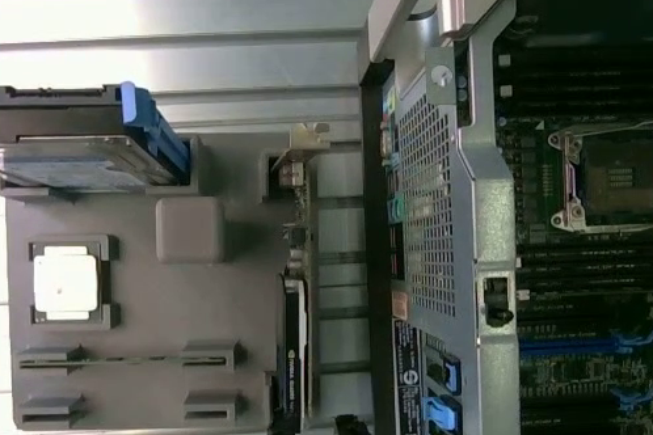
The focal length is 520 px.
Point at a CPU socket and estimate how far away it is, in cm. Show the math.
Location: (623, 176)
Endpoints: (616, 126), (620, 231)
Apparent size = √((620 − 616)² + (231 − 126)²) = 105 px
True size ≈ 7.3 cm
Distance from the camera = focal length × true size ÷ apparent size = 520 × 7.3 ÷ 105 = 36.2 cm
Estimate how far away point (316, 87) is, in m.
0.37
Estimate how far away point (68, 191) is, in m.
0.34
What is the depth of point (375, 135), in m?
0.35
